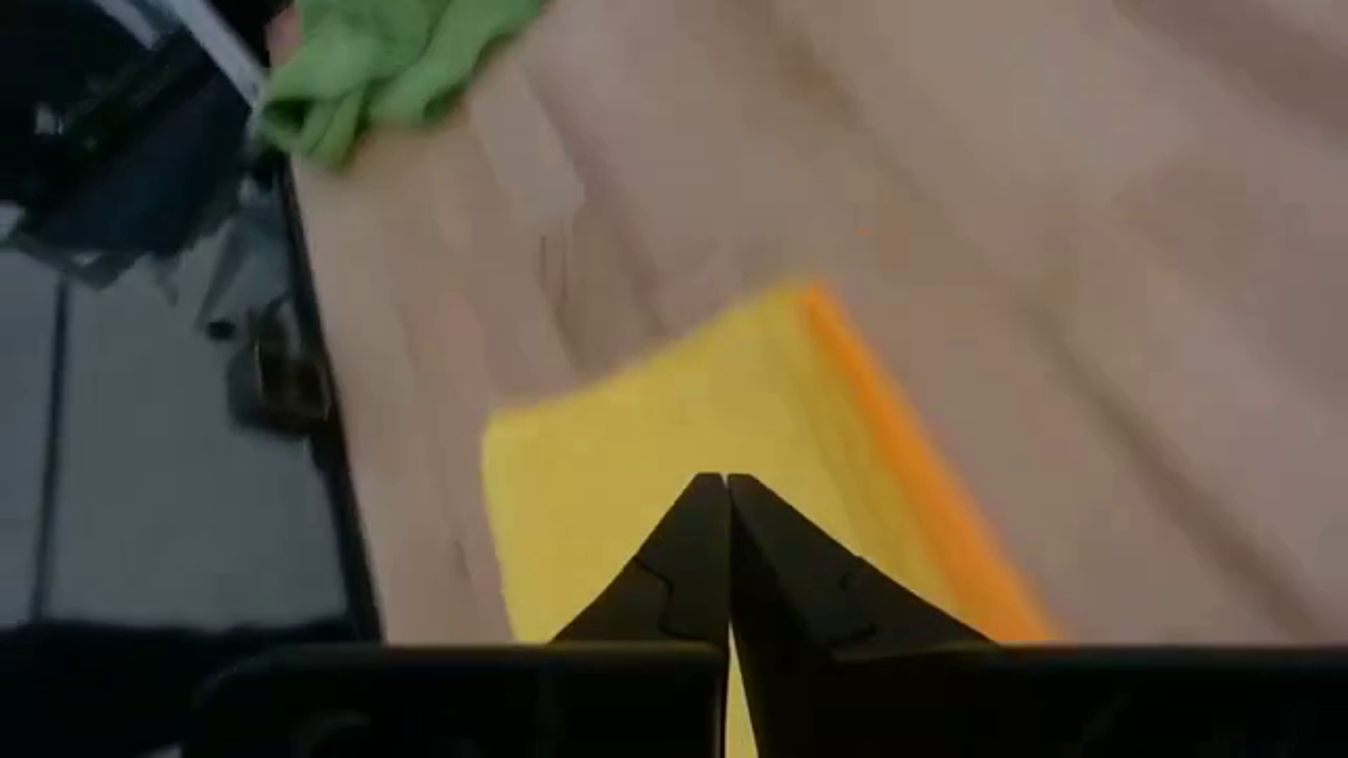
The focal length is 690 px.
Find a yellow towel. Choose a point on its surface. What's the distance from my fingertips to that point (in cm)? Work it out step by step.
Where the fingertips would meet: at (736, 498), depth: about 10.9 cm
Yellow towel: at (632, 453), depth: about 31.0 cm
Ahead = object depth - fingertip depth = 31.0 - 10.9 = 20.1 cm
Right of the fingertips: about -2.7 cm
Down from the fingertips: about 1.4 cm
Distance = sqrt(ahead^2 + right^2 + down^2) = sqrt(20.1^2 + (-2.7)^2 + 1.4^2) = 20.3 cm
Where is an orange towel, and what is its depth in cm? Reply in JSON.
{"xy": [910, 468], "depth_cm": 26.4}
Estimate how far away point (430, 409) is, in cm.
37.5
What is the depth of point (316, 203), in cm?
48.6
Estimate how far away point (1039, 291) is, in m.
0.269
